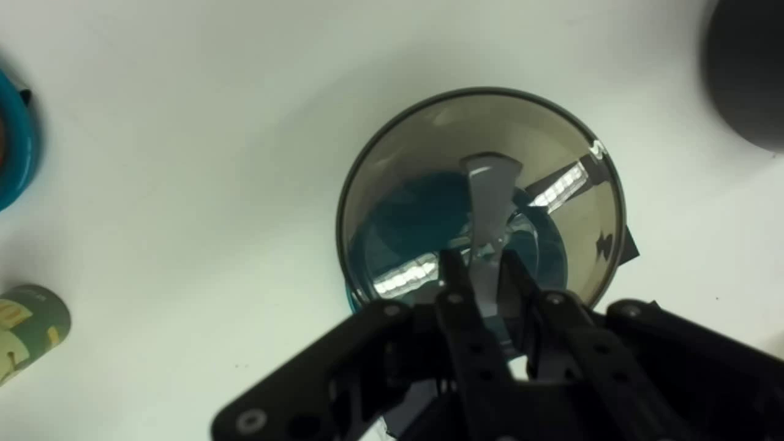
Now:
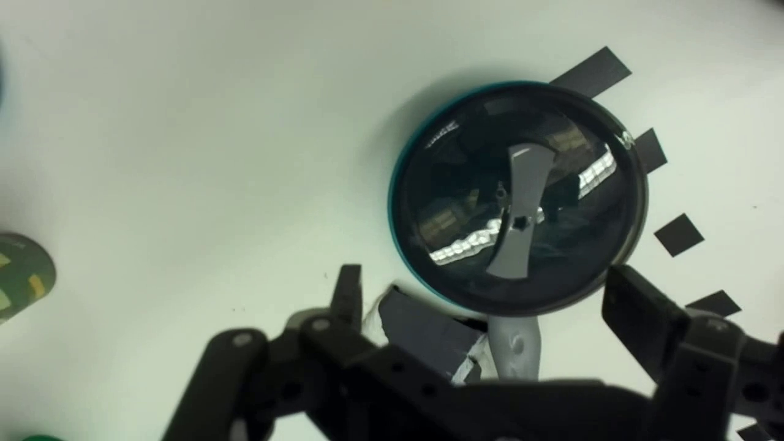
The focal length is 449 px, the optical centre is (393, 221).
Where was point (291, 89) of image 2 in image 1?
[306, 173]
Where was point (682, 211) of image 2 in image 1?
[652, 299]
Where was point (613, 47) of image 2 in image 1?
hidden
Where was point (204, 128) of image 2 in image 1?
[224, 202]
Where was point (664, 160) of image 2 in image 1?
[637, 254]
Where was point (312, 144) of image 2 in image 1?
[321, 222]
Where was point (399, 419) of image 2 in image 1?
on the gripper
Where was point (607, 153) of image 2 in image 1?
moved
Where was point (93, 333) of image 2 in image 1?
[99, 381]
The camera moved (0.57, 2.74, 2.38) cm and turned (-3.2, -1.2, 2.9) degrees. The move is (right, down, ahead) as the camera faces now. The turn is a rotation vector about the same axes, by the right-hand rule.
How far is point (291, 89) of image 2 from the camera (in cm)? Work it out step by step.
In image 1: (306, 173)
Lens distortion: small
With the camera's turn undone = (306, 173) rotated by (3.2, 1.2, -2.9) degrees = (312, 152)
Parallax in y = 152 - 89 = 63 px
Pixels from centre = 152 - 221 = -69 px
Depth = (focal length * move down - pixels from centre * move ahead) / parallax = (449 * 2.74 - (-69) * 2.38) / 63 = (1230.26 - (-164.22)) / 63 = 1394.48 / 63 = 22.1 cm
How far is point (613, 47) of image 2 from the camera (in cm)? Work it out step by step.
In image 1: hidden, so can't triangulate
Estimated depth ~ 20.9 cm
